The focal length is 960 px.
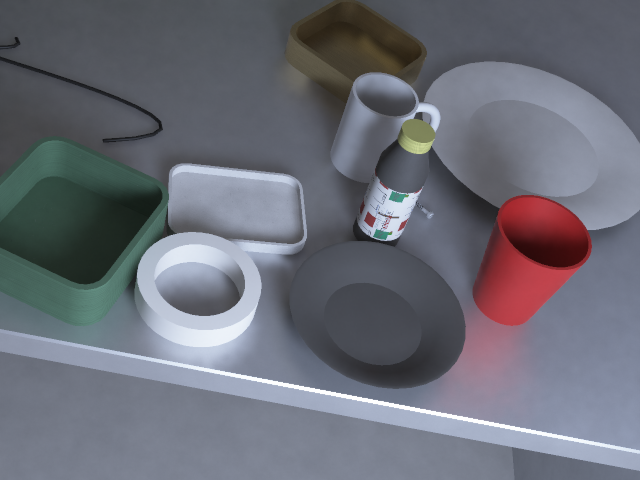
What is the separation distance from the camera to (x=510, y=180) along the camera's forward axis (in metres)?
1.011

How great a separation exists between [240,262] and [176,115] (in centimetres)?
21.3

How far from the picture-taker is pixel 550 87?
3.696 ft

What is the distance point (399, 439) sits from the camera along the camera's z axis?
6.182ft

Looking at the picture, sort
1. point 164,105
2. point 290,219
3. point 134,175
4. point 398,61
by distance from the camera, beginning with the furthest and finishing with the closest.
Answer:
point 398,61 → point 164,105 → point 290,219 → point 134,175

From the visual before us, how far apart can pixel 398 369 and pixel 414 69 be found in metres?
0.393

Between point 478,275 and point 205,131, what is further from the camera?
point 205,131

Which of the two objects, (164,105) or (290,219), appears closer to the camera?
(290,219)

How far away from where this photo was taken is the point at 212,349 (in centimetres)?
78.7

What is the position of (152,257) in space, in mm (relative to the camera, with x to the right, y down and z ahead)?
(-140, 15, 805)

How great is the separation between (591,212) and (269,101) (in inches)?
13.93

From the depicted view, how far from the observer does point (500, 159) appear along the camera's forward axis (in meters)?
1.029

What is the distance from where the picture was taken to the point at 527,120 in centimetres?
108.6

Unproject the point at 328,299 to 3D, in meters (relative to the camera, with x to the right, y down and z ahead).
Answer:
(0.007, 0.052, 0.846)

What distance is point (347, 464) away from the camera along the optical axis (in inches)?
71.67

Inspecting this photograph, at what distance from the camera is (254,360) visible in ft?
2.592

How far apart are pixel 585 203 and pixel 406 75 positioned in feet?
0.775
